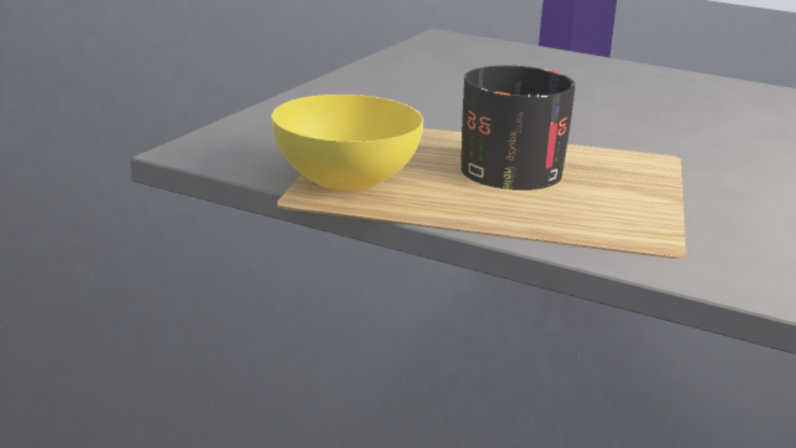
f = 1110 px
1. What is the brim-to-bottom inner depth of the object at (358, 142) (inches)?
2.5
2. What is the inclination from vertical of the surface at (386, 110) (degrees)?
7
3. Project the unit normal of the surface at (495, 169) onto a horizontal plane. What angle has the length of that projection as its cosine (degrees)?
3
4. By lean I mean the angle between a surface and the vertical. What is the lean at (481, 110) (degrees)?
1
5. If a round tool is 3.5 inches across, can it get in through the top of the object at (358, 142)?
Yes
